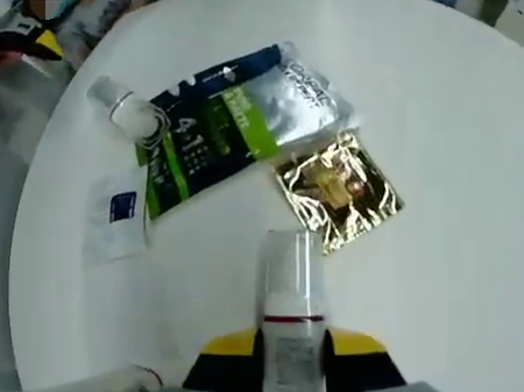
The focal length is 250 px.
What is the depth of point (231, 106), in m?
0.159
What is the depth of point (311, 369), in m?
0.094
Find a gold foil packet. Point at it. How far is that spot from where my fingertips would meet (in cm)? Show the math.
Where the fingertips would meet: pixel (316, 322), depth ≈ 12.8 cm
Gold foil packet: pixel (340, 196), depth ≈ 14.2 cm
Ahead = object depth - fingertip depth = 14.2 - 12.8 = 1.4 cm
Right of the fingertips ≈ 1.5 cm
Down from the fingertips ≈ -7.1 cm
Straight-line distance = sqrt(ahead^2 + right^2 + down^2) = sqrt(1.4^2 + 1.5^2 + (-7.1)^2) = 7.4 cm
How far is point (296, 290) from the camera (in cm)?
10.4
